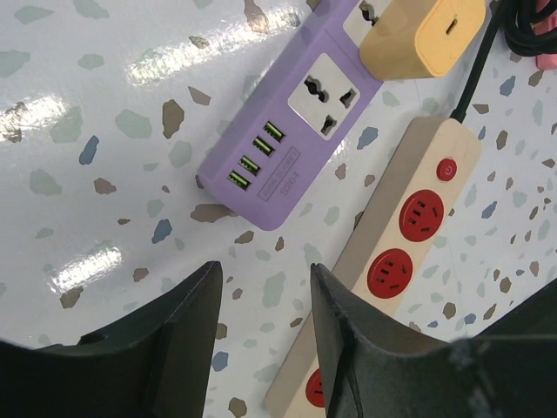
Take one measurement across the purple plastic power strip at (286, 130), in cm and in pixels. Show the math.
Actual size ~ 11.1 cm
Edge pixels: (230, 209), (352, 40)
Apparent size = sqrt((352 - 230)**2 + (209 - 40)**2) = 208 px
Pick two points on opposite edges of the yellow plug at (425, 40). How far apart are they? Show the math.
Actual size ~ 5.1 cm
Edge pixels: (364, 40), (471, 40)
Apparent size = 471 - 364 = 107 px
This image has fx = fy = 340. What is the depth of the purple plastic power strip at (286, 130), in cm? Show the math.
Distance = focal length * actual size / apparent size = 340 * 11.1 / 208 = 18.1 cm
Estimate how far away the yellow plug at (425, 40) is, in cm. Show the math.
Distance = focal length * actual size / apparent size = 340 * 5.1 / 107 = 16.2 cm
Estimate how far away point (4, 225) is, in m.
0.172
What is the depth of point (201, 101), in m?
0.191
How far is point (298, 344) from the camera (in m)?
0.252
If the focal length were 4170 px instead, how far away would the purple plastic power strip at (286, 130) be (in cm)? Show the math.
Distance = focal length * actual size / apparent size = 4170 * 11.1 / 208 = 222.5 cm
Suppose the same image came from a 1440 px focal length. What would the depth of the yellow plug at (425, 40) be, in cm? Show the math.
Distance = focal length * actual size / apparent size = 1440 * 5.1 / 107 = 68.6 cm
